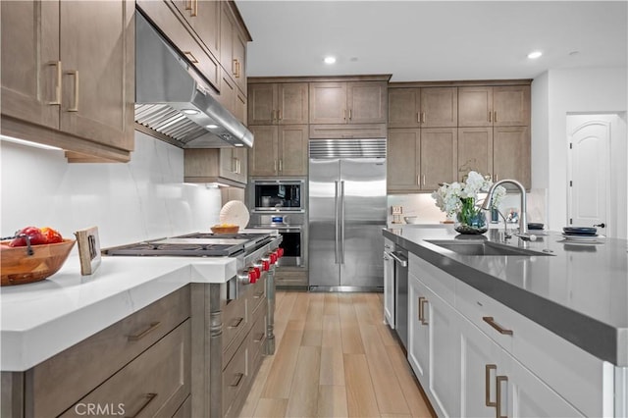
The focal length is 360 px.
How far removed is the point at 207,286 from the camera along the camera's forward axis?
1.38m

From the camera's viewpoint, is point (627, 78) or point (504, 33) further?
point (627, 78)

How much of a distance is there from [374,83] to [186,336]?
13.6 feet

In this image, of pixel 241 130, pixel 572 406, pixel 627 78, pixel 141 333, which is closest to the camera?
pixel 572 406

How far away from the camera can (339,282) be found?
4.63 m

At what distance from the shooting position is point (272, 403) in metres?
2.00

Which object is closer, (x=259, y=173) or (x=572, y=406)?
(x=572, y=406)

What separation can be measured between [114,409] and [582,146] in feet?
19.6

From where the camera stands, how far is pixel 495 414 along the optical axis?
3.47 ft

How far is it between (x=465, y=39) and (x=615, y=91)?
7.66 ft

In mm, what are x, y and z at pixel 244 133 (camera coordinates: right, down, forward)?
(-489, -531, 2531)

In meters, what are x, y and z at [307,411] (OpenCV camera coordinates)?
(-0.03, 1.09, 1.92)

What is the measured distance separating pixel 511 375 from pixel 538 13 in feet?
11.3

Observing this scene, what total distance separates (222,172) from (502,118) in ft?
13.1

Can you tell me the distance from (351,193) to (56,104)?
149 inches

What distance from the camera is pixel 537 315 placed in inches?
30.1

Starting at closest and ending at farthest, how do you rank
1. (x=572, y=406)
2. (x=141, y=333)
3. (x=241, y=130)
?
(x=572, y=406)
(x=141, y=333)
(x=241, y=130)

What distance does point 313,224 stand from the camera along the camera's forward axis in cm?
464

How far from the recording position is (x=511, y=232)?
2.56 m

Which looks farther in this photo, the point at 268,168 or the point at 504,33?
the point at 268,168

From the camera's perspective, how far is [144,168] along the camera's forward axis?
6.99ft

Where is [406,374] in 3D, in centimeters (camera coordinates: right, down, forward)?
(61, 108, 234)

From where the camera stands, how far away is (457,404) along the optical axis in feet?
4.52
